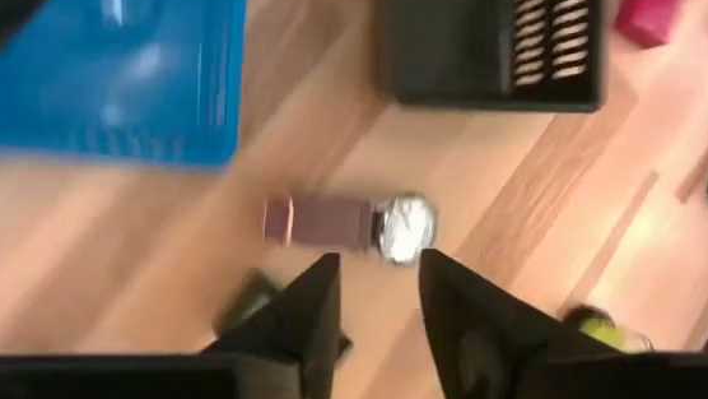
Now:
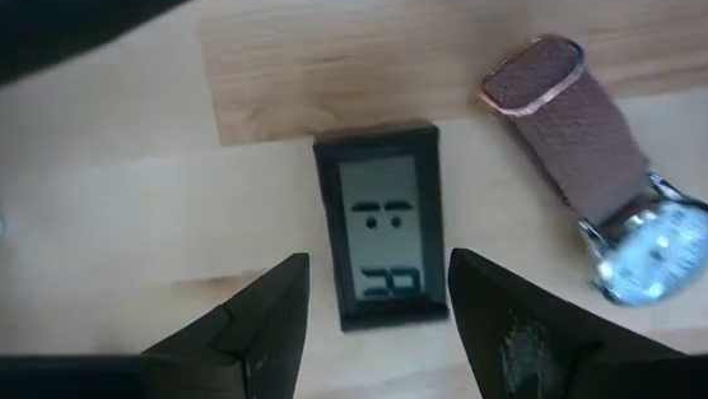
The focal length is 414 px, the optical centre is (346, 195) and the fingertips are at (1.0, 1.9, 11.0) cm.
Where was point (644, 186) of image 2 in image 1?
[373, 206]
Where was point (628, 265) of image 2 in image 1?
[396, 241]
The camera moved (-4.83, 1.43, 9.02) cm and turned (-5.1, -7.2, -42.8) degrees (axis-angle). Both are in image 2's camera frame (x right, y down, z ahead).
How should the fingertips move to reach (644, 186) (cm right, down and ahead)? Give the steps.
Match in image 1: (373, 206)
Lens distortion: small
Without the rotation = (373, 206) rotated by (5.1, 7.2, 42.8) degrees = (419, 207)
Parallax in x = 419 - 644 = -225 px
Pixels from centre = 419 - 346 = 73 px
Depth = (focal length × move right - pixels from centre × move ahead) / parallax = (414 × (-4.83) - 73 × 9.02) / (-225) = (-1999.62 - 658.46) / (-225) = -2658.08 / (-225) = 11.8 cm
Right of the camera = (x - centre x) × depth / focal length = (644 - 346) × 11.8 / 414 = 8.5 cm
Down from the camera = (y - centre y) × depth / focal length = (186 - 195) × 11.8 / 414 = -0.3 cm
Offset = (right, down, depth) - fingertips = (8.5, -0.3, 11.8) - (1.0, 1.9, 11.0) = (7.5, -2.2, 0.8) cm
If I closed now, would that point be between the fingertips? no
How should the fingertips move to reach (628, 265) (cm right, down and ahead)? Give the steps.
Match in image 1: (396, 241)
Lens distortion: small
Without the rotation = (396, 241) rotated by (5.1, 7.2, 42.8) degrees = (412, 248)
Parallax in x = 412 - 628 = -216 px
Pixels from centre = 412 - 346 = 66 px
Depth = (focal length × move right - pixels from centre × move ahead) / parallax = (414 × (-4.83) - 66 × 9.02) / (-216) = (-1999.62 - 595.32) / (-216) = -2594.94 / (-216) = 12.0 cm
Right of the camera = (x - centre x) × depth / focal length = (628 - 346) × 12.0 / 414 = 8.2 cm
Down from the camera = (y - centre y) × depth / focal length = (265 - 195) × 12.0 / 414 = 2.0 cm
Offset = (right, down, depth) - fingertips = (8.2, 2.0, 12.0) - (1.0, 1.9, 11.0) = (7.2, 0.1, 1.0) cm
If I closed now, would that point be between the fingertips? no
